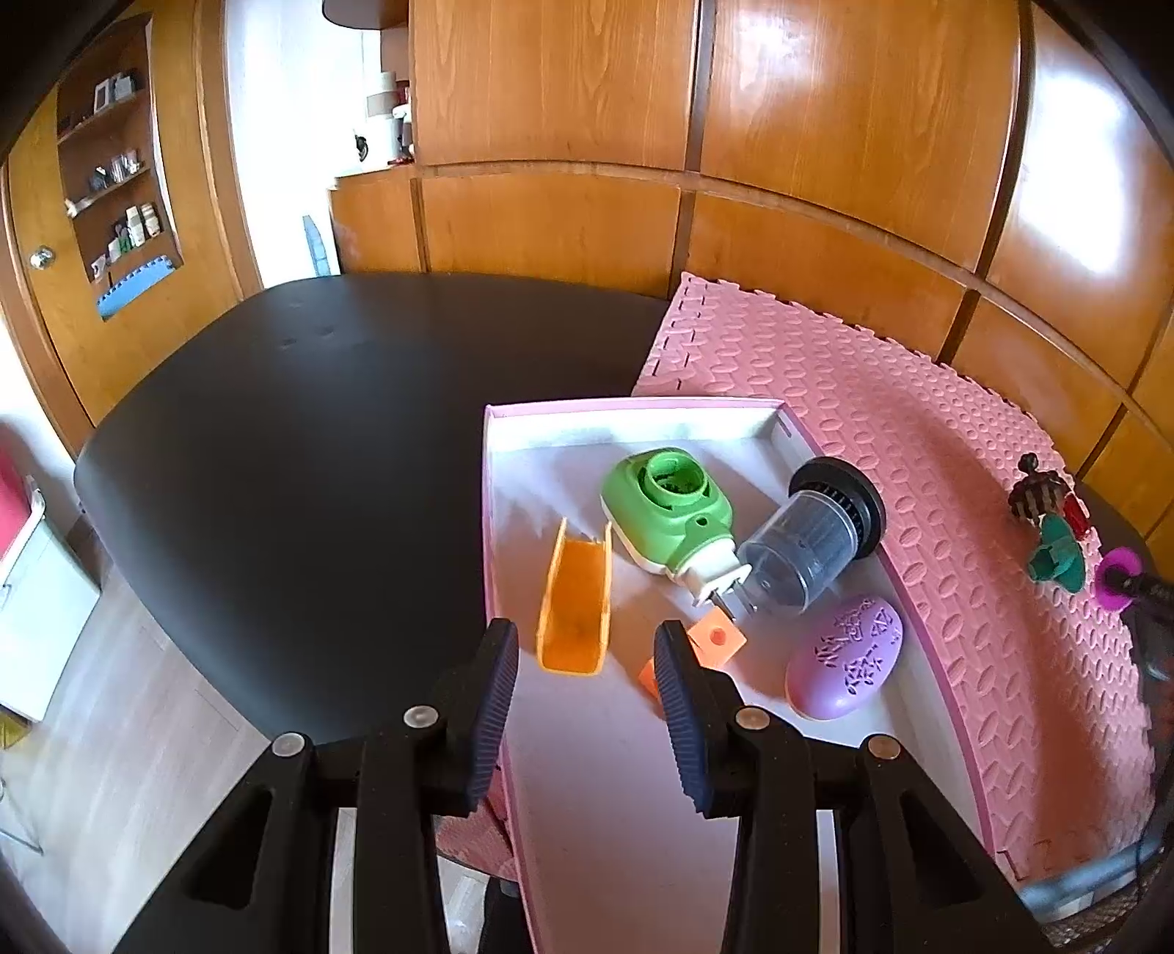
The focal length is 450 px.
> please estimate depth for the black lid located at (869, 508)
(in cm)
18 centimeters
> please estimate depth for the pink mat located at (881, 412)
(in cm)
34 centimeters
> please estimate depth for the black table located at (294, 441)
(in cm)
33 centimeters
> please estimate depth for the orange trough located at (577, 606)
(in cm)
17 centimeters
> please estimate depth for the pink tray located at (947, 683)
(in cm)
14 centimeters
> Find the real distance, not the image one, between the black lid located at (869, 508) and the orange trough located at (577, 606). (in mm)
143 millimeters
